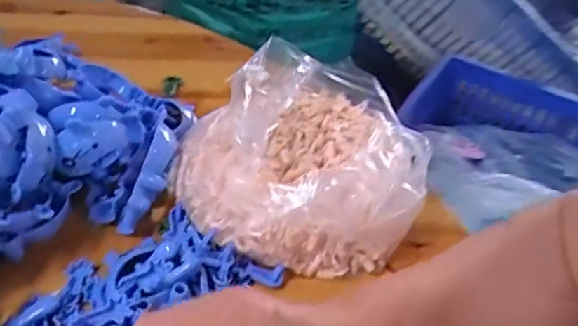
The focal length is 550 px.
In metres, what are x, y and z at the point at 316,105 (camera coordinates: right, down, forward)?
(0.026, -0.056, 0.531)

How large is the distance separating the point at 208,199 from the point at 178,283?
0.206 feet

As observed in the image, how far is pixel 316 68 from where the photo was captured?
500 millimetres

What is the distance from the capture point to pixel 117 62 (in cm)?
65.4

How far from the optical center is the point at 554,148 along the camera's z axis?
131.9cm

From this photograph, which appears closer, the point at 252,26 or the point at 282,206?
the point at 282,206

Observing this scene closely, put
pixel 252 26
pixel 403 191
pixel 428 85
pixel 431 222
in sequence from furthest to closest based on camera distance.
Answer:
pixel 428 85 > pixel 252 26 > pixel 431 222 > pixel 403 191

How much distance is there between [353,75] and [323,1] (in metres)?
0.565

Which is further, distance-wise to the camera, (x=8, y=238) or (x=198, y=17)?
(x=198, y=17)

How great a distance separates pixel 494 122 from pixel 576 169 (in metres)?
0.216

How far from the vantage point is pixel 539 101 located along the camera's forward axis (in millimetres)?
1365

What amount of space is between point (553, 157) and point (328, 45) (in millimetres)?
626

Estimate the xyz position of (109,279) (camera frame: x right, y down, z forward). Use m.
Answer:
(-0.123, 0.080, 0.377)

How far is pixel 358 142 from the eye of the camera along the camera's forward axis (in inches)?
18.90

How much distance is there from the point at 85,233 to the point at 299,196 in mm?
175

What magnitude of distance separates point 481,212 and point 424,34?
1.792ft

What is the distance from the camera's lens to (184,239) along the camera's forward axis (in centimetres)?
41.2

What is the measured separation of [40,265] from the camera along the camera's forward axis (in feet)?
1.337

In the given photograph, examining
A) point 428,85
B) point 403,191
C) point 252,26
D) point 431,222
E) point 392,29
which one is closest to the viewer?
point 403,191

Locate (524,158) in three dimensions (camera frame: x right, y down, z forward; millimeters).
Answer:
(557, -11, 1298)

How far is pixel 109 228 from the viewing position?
42.8 cm

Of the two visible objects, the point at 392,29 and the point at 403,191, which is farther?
the point at 392,29

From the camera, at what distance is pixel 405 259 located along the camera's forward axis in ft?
1.426
